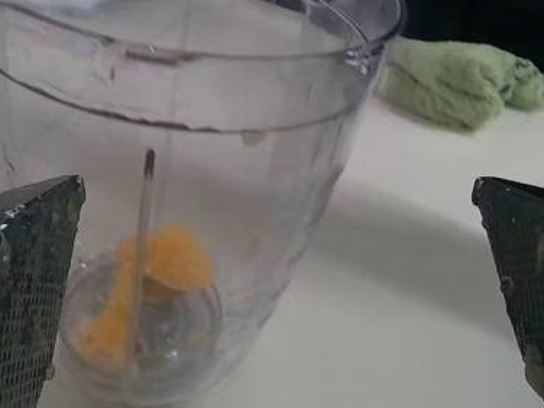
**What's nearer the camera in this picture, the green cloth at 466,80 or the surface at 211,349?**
That's the surface at 211,349.

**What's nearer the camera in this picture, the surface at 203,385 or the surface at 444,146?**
That's the surface at 203,385.

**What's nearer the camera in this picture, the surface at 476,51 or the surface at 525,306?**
That's the surface at 525,306.

